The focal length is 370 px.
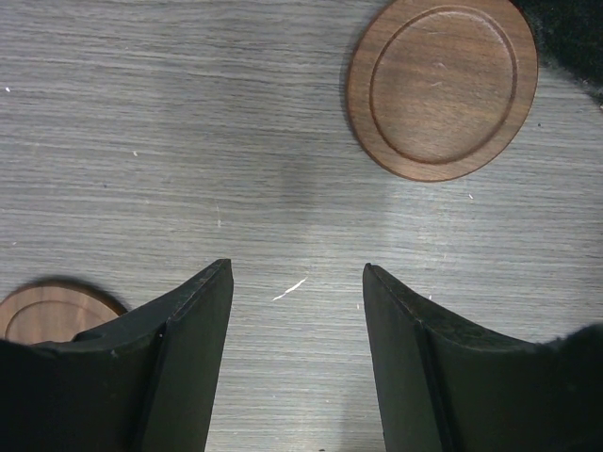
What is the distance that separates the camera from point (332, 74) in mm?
177

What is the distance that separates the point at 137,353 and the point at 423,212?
169mm

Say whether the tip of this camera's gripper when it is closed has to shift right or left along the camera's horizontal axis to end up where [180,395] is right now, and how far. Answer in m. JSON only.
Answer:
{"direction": "left", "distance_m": 0.026}

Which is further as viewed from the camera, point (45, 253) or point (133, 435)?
point (45, 253)

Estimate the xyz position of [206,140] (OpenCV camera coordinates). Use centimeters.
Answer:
(-4.8, -4.4, 18.7)

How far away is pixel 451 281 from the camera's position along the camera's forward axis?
8.44 inches

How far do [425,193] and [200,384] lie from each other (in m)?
0.147

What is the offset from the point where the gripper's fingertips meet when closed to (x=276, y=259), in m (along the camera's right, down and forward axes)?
(-0.012, 0.001, 0.060)

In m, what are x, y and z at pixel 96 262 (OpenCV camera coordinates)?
(-0.117, 0.020, 0.210)

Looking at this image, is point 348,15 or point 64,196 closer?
point 348,15

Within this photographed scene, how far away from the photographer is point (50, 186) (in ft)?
0.639

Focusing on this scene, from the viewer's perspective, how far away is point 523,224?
0.665 feet

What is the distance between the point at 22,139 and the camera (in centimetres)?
18.7

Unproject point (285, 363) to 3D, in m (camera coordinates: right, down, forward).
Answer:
(-0.011, 0.086, 0.233)

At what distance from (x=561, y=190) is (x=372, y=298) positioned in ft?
0.463

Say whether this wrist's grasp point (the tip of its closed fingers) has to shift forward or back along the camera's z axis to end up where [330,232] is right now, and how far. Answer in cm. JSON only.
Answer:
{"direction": "forward", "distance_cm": 5.5}

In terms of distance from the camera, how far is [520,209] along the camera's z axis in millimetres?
200

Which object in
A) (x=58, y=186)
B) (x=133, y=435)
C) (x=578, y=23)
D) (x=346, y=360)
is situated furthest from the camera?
(x=346, y=360)

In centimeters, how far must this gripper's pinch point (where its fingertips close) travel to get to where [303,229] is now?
5.6

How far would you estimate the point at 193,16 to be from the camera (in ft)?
0.552

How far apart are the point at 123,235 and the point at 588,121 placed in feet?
0.824

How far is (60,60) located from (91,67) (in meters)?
0.015

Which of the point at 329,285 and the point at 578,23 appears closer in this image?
the point at 578,23

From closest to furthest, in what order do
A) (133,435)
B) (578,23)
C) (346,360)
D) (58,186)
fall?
(133,435) → (578,23) → (58,186) → (346,360)

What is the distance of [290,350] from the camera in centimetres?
23.0

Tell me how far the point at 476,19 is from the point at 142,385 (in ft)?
0.615

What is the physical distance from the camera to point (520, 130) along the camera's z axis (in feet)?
0.610
